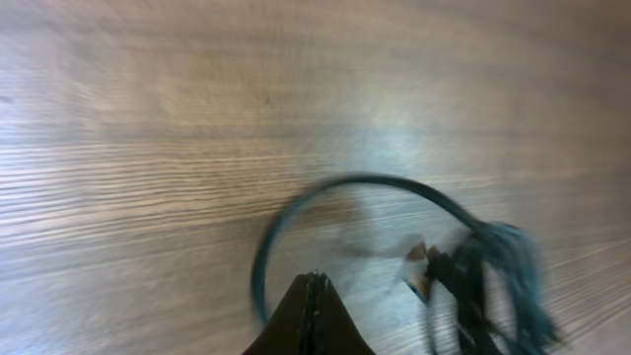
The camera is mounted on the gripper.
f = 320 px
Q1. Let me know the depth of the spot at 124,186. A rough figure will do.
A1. It's about 17 centimetres away.

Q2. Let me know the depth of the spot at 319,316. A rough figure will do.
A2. It's about 7 centimetres away.

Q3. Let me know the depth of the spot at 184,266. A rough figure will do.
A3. It's about 19 centimetres away.

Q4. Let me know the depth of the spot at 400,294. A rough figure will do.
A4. It's about 29 centimetres away.

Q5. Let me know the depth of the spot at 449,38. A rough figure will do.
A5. It's about 27 centimetres away.

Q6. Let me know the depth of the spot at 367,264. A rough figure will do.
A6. It's about 26 centimetres away.

